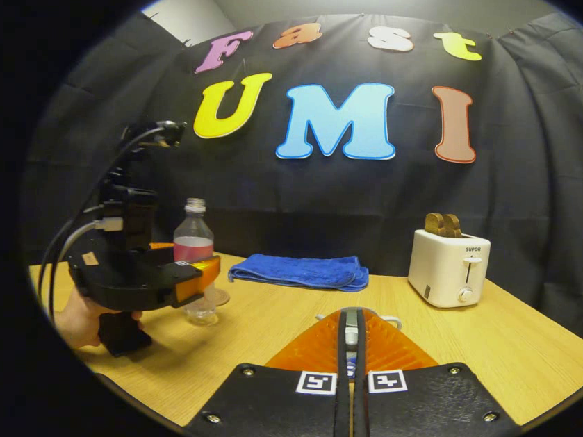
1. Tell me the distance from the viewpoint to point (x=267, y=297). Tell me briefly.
Relative to the camera, point (x=267, y=297) sits at a depth of 0.433 metres.
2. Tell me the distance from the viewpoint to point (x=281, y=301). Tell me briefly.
Relative to the camera, point (x=281, y=301) sits at a depth of 0.417 metres.
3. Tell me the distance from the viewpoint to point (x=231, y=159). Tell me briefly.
Relative to the camera, point (x=231, y=159) sits at a depth of 0.672 metres.
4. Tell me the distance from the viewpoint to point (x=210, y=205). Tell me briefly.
Relative to the camera, point (x=210, y=205) sits at a depth of 0.720 metres.
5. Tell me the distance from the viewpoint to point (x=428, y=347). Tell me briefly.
Relative to the camera, point (x=428, y=347) sits at a depth of 0.216 metres.
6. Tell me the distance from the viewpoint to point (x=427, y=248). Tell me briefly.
Relative to the camera, point (x=427, y=248) sits at a depth of 0.389 metres.
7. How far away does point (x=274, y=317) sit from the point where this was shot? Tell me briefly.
The estimated depth of point (x=274, y=317) from the camera is 0.350 metres.
